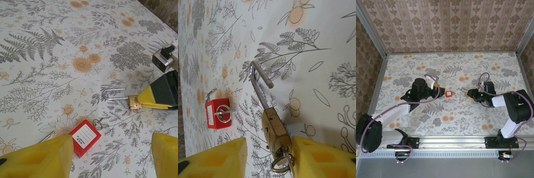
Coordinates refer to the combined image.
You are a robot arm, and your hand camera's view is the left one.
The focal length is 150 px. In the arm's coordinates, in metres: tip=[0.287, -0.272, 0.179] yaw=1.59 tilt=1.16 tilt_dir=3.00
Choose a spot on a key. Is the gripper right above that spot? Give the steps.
Key: pixel (99, 121)
Where the gripper would land: (74, 177)
Error right in the picture: about 0.031 m
Error up in the picture: about 0.085 m
Picture right, in the arm's axes = (cos(yaw), sin(yaw)) = (cos(1.59), sin(1.59)) = (-0.019, 1.000)
Picture up, in the arm's axes = (-sin(yaw), cos(yaw)) = (-1.000, -0.019)
Move = error right * picture right + error up * picture up = 0.031 * (-0.019, 1.000) + 0.085 * (-1.000, -0.019) = (-0.086, 0.029) m
New position = tip + move = (0.287, -0.272) + (-0.086, 0.029) = (0.201, -0.243) m
Distance to move = sqrt((-0.086)^2 + 0.029^2) = 0.091 m
Lined up (within 0.02 m)? 0.091 >= 0.02, so no
